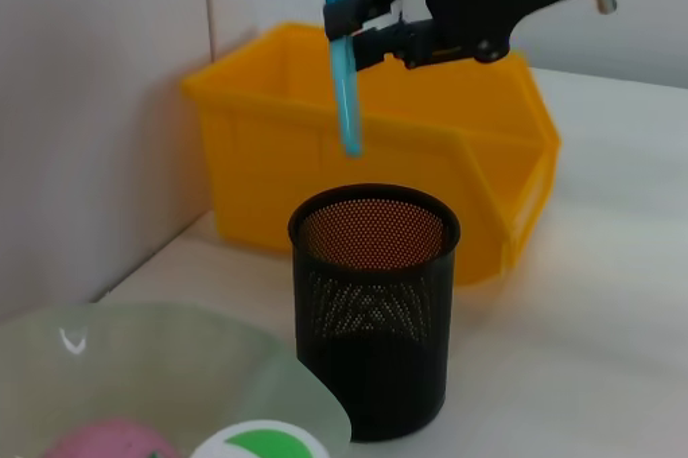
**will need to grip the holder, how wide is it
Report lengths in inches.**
2.9 in

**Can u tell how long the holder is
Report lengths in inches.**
5.1 in

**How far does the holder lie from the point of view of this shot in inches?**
14.6 in

